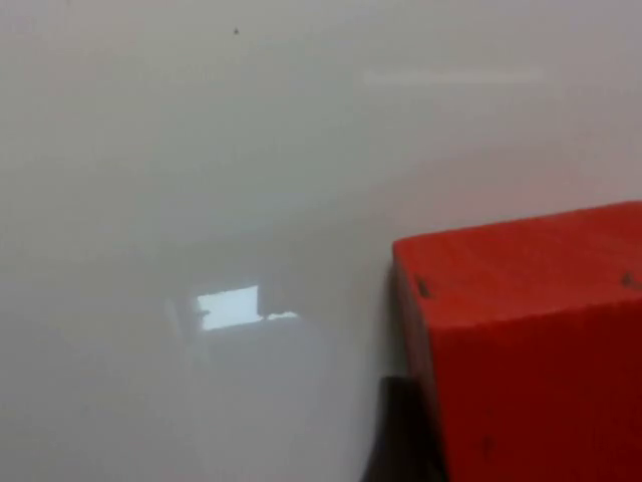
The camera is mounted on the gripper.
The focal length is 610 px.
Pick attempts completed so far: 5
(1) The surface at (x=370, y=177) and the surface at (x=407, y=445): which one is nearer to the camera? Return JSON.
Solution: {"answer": "surface at (x=407, y=445)"}
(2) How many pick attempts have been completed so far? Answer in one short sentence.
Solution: So far, 5 pick attempts have been completed.
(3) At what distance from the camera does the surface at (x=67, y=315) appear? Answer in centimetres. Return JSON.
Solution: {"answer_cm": 14.1}
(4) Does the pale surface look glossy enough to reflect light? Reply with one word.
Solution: Yes
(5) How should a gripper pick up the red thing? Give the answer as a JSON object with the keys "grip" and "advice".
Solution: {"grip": "opposite flat sides", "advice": "Line up with the side faces, close gently, and lift straight up."}
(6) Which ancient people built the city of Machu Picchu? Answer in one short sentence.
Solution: The Inca built Machu Picchu.
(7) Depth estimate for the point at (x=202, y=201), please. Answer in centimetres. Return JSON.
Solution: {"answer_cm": 13.3}
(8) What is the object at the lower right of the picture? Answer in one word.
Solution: Block
